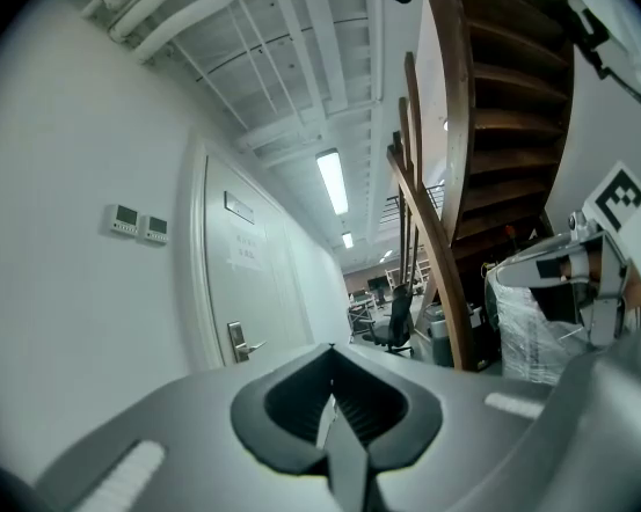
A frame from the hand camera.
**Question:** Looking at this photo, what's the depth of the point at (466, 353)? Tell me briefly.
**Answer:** I'd say 0.966 m.

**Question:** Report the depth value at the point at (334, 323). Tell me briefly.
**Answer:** That's 2.384 m.

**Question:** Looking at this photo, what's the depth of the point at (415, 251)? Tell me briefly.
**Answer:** The point at (415, 251) sits about 1.696 m away.

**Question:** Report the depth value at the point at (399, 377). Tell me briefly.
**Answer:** It's roughly 0.061 m from the lens.

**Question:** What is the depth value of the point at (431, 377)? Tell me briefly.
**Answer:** Depth: 0.057 m.

